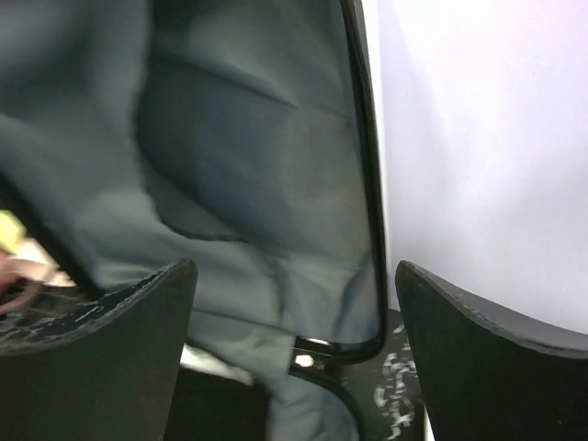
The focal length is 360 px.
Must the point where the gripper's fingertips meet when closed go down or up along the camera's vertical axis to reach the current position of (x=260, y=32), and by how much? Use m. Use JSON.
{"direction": "up", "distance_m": 0.159}

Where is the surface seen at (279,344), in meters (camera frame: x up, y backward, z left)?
(-0.142, -0.422, 0.021)

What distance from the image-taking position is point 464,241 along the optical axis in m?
0.41

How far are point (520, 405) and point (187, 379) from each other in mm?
376

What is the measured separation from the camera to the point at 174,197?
42.7cm

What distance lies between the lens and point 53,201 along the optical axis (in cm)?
42.2

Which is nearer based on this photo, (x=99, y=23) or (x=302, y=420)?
(x=99, y=23)

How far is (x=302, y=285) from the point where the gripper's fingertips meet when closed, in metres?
0.31

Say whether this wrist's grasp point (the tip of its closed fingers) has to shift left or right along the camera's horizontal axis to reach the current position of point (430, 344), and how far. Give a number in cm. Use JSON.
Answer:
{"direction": "right", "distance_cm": 4.3}

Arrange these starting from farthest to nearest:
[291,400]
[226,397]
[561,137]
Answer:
[291,400], [226,397], [561,137]

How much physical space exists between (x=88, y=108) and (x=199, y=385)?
1.017 ft

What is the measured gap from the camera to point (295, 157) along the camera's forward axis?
0.34m

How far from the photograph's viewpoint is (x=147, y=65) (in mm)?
296

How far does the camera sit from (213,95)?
0.31m

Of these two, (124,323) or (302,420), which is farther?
(302,420)

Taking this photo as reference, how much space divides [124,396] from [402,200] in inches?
13.64

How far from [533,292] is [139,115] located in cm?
49.2

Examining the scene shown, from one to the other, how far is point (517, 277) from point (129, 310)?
455 millimetres

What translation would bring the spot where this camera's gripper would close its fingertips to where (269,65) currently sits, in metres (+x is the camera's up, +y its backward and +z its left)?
(0.143, -0.130, 0.020)

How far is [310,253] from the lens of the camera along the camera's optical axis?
1.407 feet

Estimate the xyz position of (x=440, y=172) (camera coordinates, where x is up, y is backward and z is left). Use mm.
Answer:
(50, -344, -137)

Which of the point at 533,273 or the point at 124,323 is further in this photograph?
the point at 533,273

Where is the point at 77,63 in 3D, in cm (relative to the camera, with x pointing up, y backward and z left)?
(14.2, -31.4, 19.4)

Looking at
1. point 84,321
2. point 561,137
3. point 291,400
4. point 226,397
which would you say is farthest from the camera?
point 291,400

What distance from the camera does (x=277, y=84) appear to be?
0.29 metres

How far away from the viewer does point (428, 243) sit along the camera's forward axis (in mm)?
431

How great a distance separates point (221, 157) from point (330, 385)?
0.28 meters
